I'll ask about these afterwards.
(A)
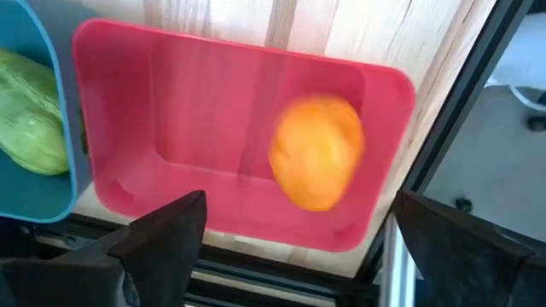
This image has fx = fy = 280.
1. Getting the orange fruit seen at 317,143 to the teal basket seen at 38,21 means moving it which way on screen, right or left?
left
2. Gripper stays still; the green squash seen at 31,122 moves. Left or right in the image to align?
right
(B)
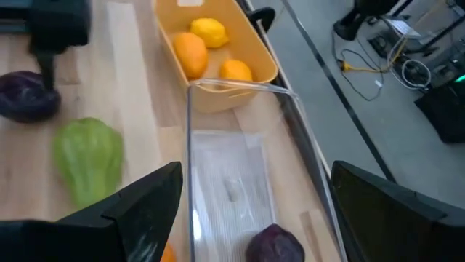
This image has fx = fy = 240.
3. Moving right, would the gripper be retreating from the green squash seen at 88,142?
Yes
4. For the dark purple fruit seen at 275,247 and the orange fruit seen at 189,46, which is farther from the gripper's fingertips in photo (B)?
orange fruit
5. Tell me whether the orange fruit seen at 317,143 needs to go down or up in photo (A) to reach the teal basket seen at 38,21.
up
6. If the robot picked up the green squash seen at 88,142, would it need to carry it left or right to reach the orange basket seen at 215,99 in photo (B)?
right
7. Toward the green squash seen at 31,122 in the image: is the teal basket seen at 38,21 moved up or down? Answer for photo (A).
down
